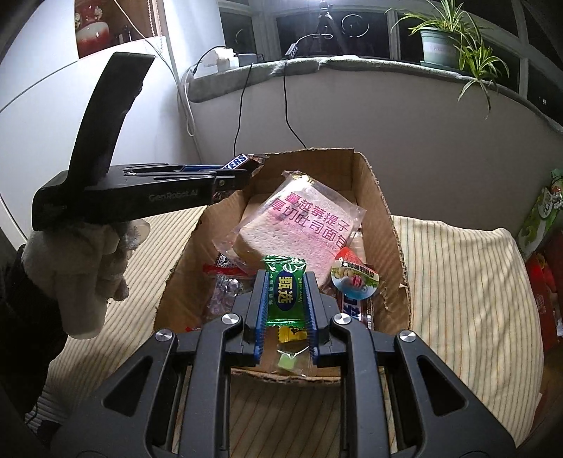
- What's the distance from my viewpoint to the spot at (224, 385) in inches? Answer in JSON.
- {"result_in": 1.8}
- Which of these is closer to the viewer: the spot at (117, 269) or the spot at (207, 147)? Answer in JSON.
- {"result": "spot at (117, 269)"}
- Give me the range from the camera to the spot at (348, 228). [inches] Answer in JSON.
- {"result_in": 7.4}
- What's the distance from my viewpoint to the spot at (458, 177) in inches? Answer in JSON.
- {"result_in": 16.6}
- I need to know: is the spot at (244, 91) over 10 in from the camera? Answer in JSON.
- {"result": true}
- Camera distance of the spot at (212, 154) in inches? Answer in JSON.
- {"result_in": 26.4}
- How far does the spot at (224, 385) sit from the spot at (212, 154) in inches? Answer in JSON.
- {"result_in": 28.2}
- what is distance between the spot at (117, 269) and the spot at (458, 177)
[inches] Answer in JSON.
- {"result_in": 26.4}
